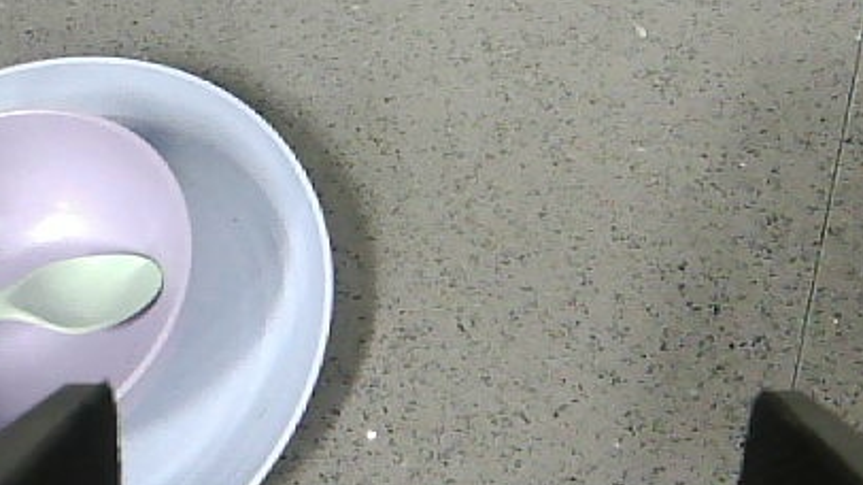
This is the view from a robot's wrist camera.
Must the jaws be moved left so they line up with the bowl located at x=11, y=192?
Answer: yes
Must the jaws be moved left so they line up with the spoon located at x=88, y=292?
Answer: yes
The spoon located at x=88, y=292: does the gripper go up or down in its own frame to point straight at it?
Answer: down
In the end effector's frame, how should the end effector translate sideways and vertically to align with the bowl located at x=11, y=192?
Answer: 0.171 metres left / 0.080 metres down
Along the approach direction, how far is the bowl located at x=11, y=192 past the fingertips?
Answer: 0.301 metres
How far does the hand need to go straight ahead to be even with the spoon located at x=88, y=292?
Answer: 0.268 metres
